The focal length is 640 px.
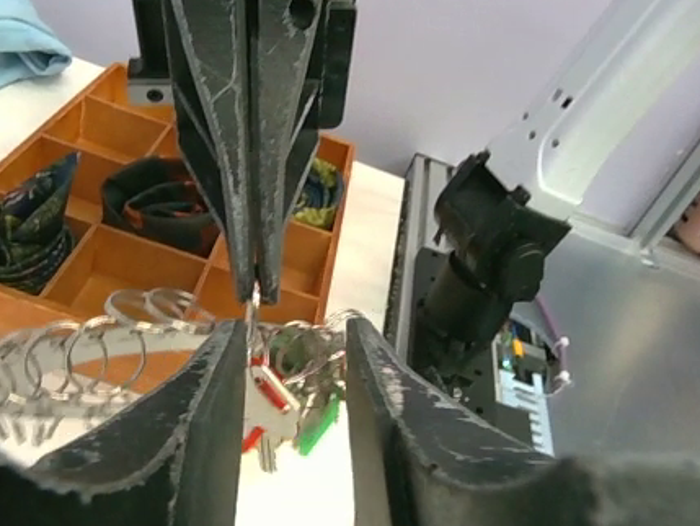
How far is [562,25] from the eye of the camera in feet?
2.262

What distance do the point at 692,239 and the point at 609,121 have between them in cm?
49.1

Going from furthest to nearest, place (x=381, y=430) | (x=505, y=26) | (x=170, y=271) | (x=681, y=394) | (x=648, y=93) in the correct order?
(x=505, y=26), (x=681, y=394), (x=170, y=271), (x=648, y=93), (x=381, y=430)

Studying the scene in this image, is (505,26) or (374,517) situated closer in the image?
(374,517)

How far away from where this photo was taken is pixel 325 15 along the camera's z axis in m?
0.194

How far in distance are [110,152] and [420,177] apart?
35.5 centimetres

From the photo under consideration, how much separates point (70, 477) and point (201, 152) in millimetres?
162

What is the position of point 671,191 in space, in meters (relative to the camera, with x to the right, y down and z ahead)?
(0.374, -0.083, 0.766)

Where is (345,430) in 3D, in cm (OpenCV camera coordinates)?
(-0.4, 11.3, 43.3)

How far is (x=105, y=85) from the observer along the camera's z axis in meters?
0.597

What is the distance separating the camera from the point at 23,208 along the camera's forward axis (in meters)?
0.385

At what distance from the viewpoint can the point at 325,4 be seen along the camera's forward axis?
19.2cm

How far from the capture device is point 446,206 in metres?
0.476

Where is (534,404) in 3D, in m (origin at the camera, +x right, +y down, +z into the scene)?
(0.144, 0.111, 0.515)

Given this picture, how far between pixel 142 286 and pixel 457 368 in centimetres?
24.6

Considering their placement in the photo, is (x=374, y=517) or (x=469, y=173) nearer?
(x=374, y=517)

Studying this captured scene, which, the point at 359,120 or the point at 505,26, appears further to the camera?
the point at 359,120

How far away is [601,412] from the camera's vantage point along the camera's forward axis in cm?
53.6

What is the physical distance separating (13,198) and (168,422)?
1.159 ft

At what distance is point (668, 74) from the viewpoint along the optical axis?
40.0 cm

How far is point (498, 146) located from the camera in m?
0.452

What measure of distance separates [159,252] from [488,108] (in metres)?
0.463

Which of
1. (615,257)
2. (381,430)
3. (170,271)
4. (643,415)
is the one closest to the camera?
(381,430)
